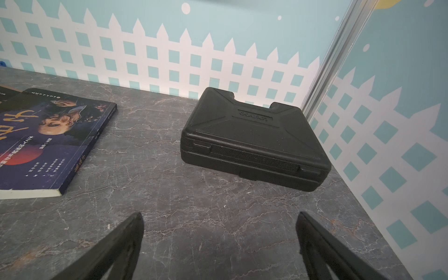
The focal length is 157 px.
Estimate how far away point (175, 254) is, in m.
0.17
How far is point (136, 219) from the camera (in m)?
0.09
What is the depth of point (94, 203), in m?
0.20
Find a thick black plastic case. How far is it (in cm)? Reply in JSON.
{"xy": [254, 142], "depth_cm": 24.0}
